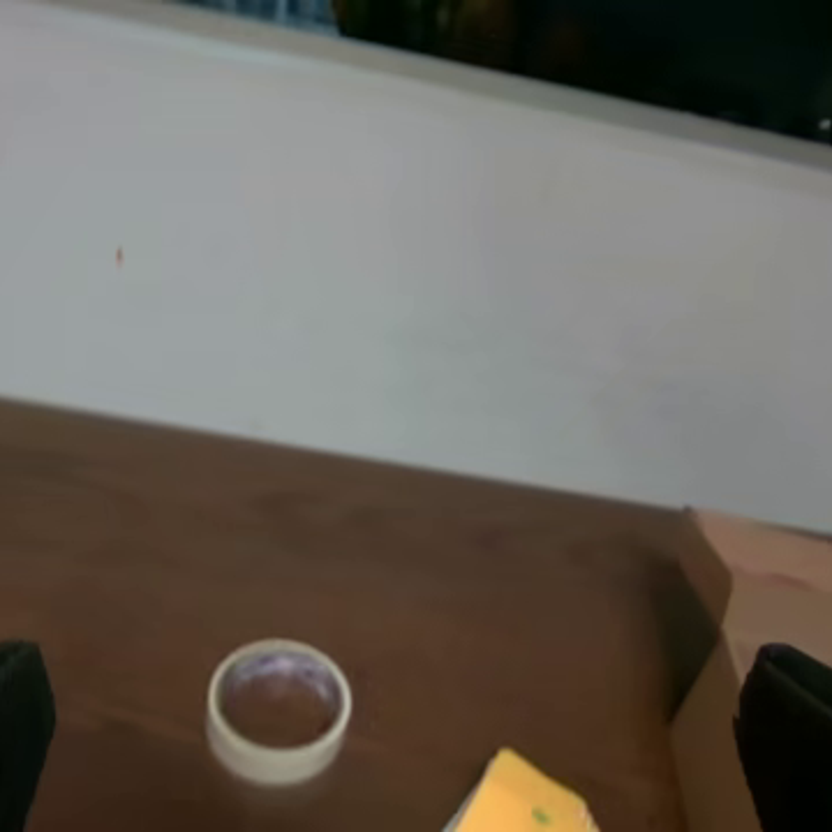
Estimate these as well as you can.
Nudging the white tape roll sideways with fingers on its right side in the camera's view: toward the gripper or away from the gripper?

away from the gripper

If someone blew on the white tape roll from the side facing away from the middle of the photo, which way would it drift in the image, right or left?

right

